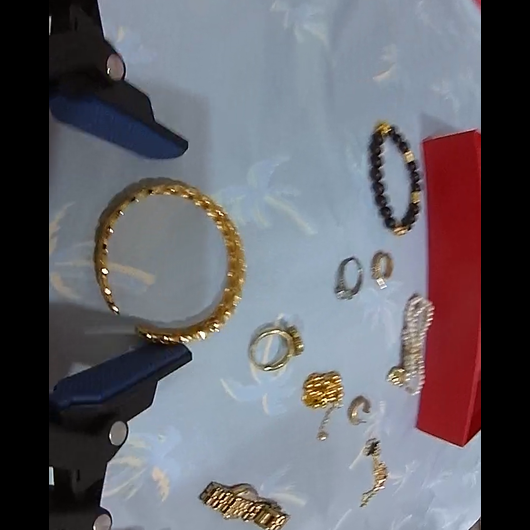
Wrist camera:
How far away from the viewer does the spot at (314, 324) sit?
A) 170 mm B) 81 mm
A) 170 mm
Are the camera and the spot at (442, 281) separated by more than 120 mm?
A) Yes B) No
A) Yes
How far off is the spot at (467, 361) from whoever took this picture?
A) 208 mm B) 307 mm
A) 208 mm
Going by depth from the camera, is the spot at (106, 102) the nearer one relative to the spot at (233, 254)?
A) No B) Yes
B) Yes
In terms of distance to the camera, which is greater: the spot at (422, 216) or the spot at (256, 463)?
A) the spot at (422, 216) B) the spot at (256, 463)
A) the spot at (422, 216)
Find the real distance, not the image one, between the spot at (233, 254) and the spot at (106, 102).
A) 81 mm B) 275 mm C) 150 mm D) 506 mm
A) 81 mm
